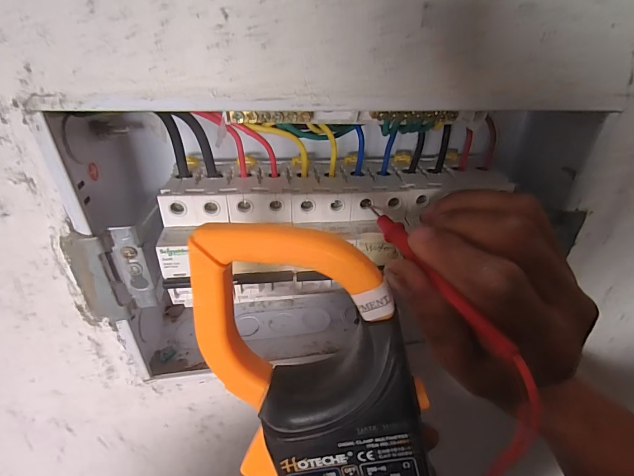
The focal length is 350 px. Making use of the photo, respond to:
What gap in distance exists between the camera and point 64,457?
0.285 meters

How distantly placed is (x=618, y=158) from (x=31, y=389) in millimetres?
391

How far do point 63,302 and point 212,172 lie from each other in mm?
108

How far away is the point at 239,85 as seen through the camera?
0.498 feet

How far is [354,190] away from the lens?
210 mm

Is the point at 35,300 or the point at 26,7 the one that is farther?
the point at 35,300

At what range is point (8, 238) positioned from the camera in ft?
0.588

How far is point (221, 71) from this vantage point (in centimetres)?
14.8

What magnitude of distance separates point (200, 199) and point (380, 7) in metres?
0.131

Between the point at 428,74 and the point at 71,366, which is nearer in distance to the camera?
the point at 428,74

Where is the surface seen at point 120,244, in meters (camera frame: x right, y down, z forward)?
(-0.105, 0.003, 0.197)

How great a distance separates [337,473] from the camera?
152 millimetres

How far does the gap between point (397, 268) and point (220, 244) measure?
3.24 inches

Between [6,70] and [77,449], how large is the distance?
0.273 meters

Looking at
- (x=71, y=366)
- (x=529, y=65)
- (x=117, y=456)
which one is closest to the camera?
(x=529, y=65)

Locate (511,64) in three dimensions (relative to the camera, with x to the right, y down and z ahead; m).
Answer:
(0.092, -0.082, 0.158)

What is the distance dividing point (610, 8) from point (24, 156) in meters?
0.270

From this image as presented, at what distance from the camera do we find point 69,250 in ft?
0.605

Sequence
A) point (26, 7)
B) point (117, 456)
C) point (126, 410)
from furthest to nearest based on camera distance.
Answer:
point (117, 456), point (126, 410), point (26, 7)

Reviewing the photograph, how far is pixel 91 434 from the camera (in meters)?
0.275

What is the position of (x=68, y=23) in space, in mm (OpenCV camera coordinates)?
(-91, -80, 134)

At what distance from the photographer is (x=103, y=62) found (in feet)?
0.463

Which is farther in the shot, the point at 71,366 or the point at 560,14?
the point at 71,366
